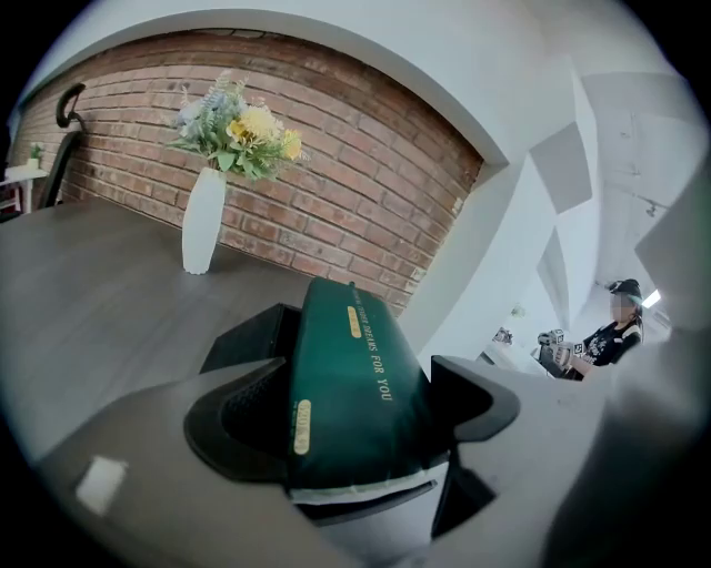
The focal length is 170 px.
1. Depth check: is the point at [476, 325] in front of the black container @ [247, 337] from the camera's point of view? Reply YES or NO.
NO
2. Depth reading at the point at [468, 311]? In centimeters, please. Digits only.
50.7
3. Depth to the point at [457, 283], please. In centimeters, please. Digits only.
49.8
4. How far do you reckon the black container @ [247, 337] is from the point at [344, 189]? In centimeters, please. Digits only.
44.5
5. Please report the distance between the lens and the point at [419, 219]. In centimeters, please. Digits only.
53.4
